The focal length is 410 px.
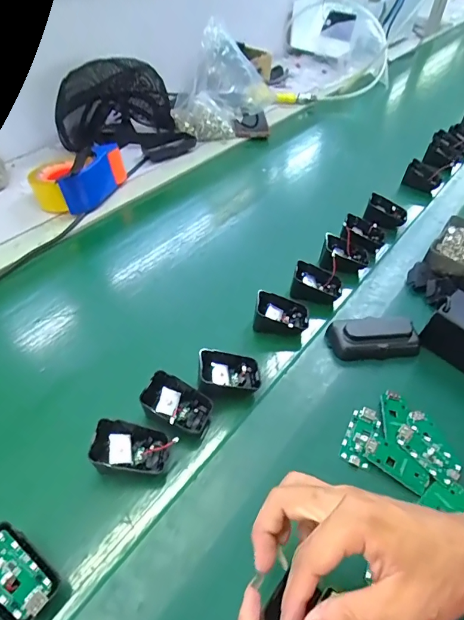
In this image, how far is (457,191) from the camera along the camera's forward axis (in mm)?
778

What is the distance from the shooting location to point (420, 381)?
0.473 metres

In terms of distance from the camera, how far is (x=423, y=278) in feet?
1.880

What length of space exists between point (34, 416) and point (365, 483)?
1.358ft

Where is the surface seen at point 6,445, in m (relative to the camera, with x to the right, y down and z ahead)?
(-0.275, 0.165, 0.501)

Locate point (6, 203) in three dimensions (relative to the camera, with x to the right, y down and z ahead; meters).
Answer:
(-0.387, -0.181, 0.704)

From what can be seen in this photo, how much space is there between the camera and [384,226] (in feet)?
2.250

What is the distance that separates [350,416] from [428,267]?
0.269 metres

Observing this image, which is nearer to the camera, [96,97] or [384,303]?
[384,303]

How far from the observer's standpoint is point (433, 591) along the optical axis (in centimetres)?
22.2

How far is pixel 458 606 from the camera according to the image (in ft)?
0.729

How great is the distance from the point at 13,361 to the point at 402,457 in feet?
1.607

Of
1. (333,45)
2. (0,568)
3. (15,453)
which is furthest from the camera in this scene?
(333,45)

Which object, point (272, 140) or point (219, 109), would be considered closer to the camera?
point (219, 109)

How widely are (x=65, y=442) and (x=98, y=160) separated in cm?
43.8

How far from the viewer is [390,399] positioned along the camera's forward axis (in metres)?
0.446

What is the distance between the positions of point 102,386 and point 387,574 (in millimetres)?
487

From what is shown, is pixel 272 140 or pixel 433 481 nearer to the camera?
pixel 433 481

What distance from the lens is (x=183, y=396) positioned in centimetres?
43.4

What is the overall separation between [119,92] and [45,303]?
0.541m

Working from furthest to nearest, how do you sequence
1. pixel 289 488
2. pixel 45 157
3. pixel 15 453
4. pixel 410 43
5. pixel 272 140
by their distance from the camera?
pixel 410 43
pixel 272 140
pixel 45 157
pixel 15 453
pixel 289 488

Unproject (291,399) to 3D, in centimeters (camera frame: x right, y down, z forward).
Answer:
(6.5, 9.7, 44.4)

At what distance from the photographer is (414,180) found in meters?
0.775
